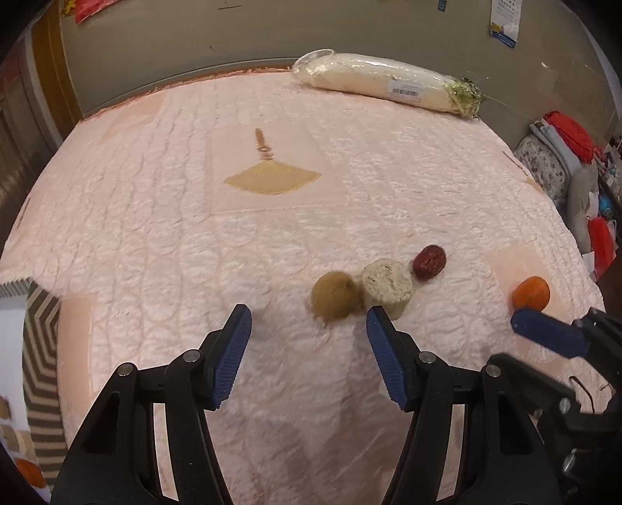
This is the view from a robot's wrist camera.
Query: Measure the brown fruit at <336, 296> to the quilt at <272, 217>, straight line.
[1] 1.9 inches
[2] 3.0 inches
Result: 2
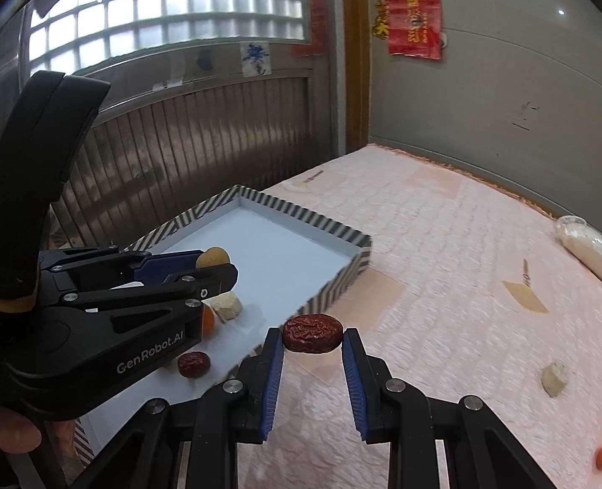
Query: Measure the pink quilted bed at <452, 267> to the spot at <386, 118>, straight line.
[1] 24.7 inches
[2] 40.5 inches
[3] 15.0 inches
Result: 1
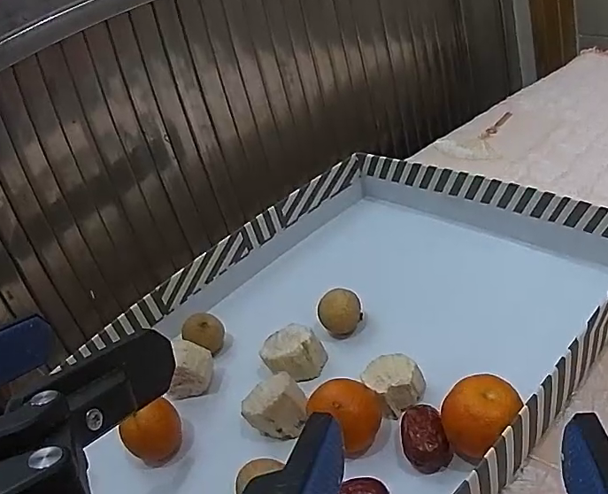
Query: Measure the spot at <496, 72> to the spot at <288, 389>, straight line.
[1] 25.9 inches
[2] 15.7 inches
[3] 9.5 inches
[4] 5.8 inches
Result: 1
